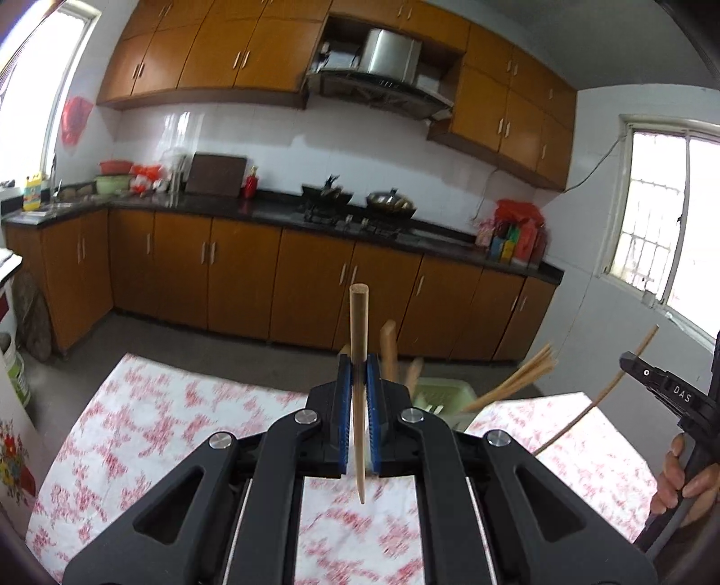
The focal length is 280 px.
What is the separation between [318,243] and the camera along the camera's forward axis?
4.426ft

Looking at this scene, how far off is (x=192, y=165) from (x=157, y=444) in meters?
1.845

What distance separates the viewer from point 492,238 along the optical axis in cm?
193.6

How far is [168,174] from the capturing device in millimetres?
1465

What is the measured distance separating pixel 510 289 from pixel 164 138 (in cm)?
265.8

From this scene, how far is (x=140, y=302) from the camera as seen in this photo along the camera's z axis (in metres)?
1.306

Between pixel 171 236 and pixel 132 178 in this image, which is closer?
pixel 171 236

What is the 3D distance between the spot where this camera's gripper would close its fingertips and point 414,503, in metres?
0.308

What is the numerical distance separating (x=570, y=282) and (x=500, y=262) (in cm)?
59.4

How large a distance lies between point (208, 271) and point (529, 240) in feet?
6.789

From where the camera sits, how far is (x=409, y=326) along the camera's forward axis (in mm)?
1610

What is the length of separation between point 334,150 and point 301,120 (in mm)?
316

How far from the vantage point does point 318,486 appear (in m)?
0.294

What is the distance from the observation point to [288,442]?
0.201 ft

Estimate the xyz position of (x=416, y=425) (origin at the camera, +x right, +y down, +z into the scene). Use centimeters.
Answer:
(1.5, 3.6, 6.8)

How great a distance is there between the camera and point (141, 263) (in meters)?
1.218

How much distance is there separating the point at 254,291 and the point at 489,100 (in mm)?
1852

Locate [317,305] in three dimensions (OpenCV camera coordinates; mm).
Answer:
(-221, 73, 1477)

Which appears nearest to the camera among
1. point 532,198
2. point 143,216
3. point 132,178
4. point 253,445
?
point 253,445

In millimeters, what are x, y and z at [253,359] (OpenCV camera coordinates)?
(-584, 372, 1422)

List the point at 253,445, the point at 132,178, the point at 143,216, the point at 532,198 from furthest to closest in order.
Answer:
the point at 532,198 → the point at 132,178 → the point at 143,216 → the point at 253,445

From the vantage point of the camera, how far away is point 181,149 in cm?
147.0

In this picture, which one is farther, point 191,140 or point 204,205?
point 191,140

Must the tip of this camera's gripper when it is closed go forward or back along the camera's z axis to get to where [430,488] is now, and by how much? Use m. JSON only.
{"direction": "back", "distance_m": 0.084}

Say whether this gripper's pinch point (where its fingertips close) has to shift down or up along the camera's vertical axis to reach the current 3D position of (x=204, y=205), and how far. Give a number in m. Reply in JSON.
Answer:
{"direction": "up", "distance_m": 0.507}

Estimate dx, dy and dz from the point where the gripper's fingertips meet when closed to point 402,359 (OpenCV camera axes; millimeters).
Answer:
(281, 399, 1603)

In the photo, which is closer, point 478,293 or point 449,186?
point 478,293
